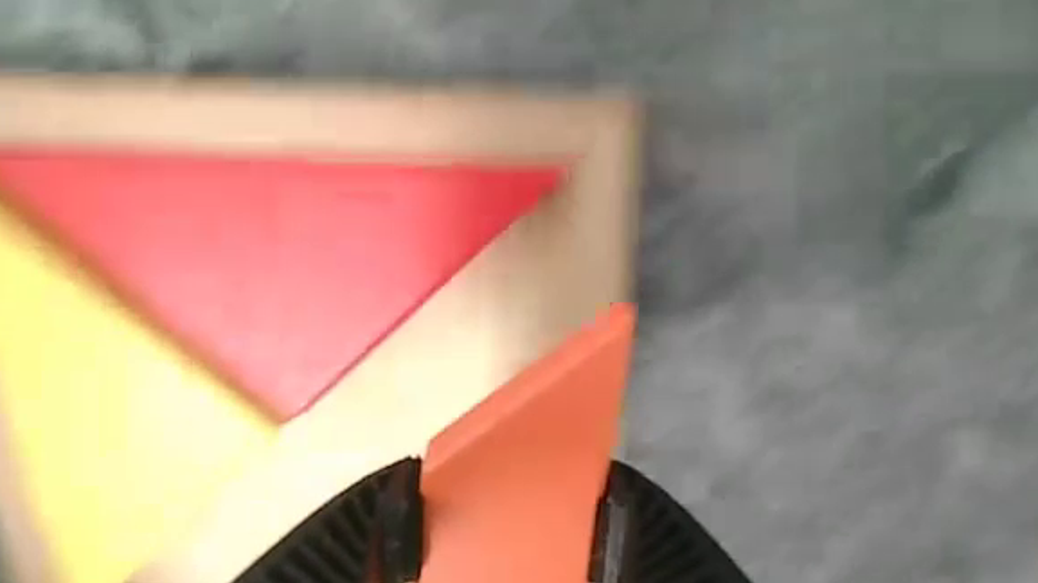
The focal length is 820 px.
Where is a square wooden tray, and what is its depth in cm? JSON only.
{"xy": [295, 108], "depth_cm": 12.7}
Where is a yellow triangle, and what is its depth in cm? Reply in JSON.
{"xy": [60, 380], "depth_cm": 14.9}
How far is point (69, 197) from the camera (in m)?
0.134
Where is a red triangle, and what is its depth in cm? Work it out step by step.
Pixel: (259, 252)
Edges: (252, 401), (261, 156)
Size in pixels = sqrt((261 - 252)^2 + (401 - 156)^2) = 245 px
Physical size ≈ 4.4 cm
Depth = focal length * physical size / size in pixels = 820 * 4.4 / 245 = 14.7 cm
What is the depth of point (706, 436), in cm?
16.1
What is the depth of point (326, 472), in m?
0.166
